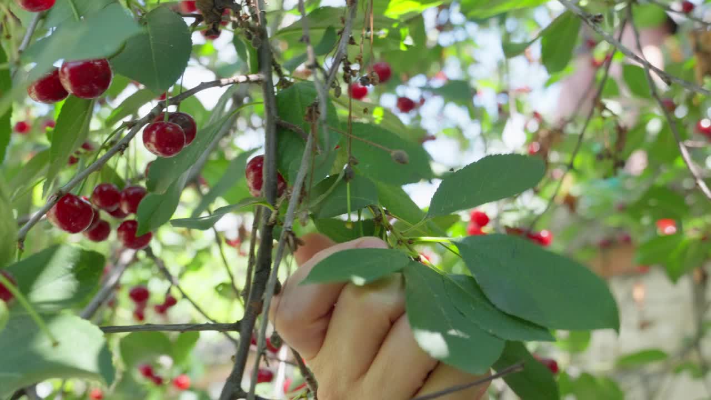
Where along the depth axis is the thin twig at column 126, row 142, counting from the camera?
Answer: 37.1 centimetres.
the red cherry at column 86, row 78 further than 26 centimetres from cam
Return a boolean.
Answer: True
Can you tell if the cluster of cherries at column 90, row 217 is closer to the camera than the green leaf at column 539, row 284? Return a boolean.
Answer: False
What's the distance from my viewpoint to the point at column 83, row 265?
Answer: 34.5 centimetres.
